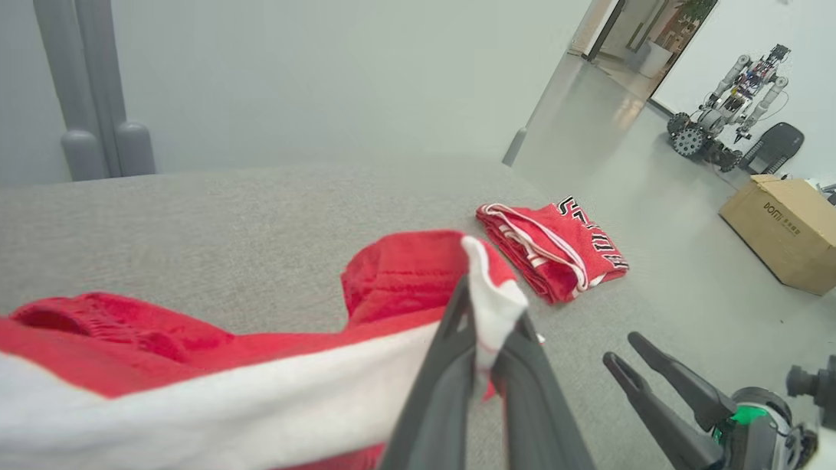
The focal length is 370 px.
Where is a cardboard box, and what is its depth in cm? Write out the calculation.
Pixel: (795, 230)
Edges: (766, 265), (829, 202)
Size in pixels = √((829 - 766)² + (265 - 202)²) = 89 px
Physical size ≈ 47.5 cm
Depth = focal length · physical size / size in pixels = 370 · 47.5 / 89 = 197.5 cm
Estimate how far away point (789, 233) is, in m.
1.822
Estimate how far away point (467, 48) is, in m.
0.823
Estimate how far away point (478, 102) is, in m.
0.971
